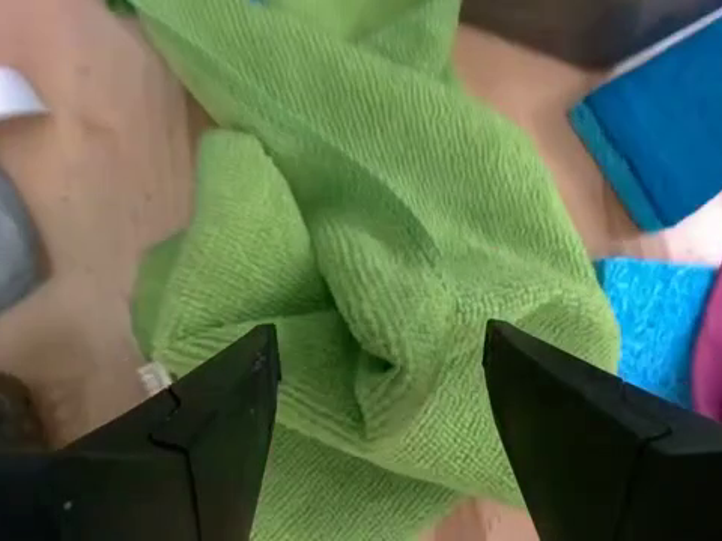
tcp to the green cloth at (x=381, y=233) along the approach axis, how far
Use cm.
Estimated 3.0 centimetres.

